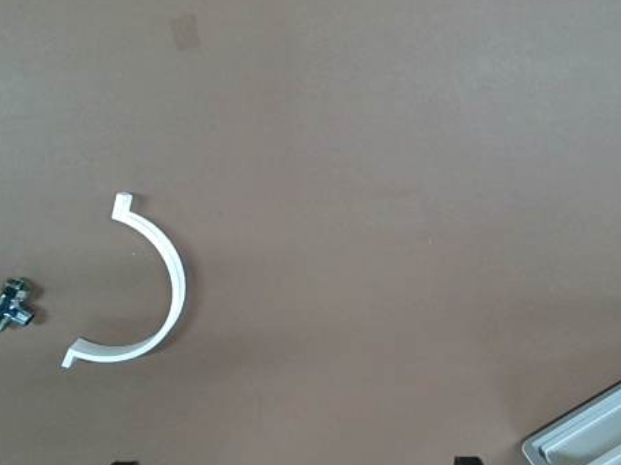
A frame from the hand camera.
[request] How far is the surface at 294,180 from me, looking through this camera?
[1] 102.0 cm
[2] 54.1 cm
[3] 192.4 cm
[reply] [2]
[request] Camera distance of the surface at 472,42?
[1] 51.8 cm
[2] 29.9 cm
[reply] [1]
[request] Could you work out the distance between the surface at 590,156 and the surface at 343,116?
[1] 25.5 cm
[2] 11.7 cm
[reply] [1]
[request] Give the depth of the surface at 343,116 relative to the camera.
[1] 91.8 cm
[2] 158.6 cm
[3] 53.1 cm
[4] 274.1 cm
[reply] [3]
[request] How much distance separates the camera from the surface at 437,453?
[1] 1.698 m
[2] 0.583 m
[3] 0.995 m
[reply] [2]
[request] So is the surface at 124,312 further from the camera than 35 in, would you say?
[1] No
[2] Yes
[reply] [1]
